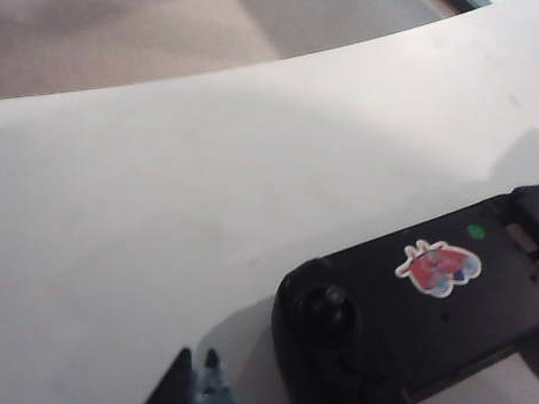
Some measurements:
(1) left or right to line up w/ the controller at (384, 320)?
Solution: right
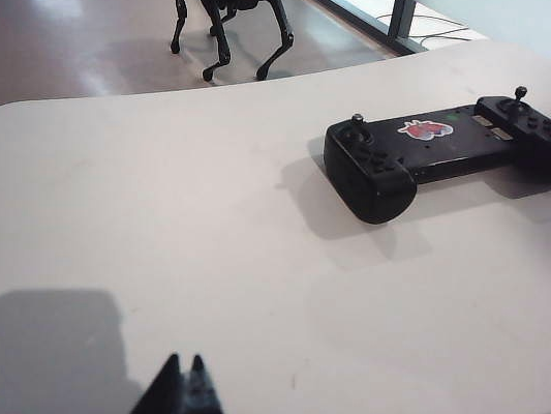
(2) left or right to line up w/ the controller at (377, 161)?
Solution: right
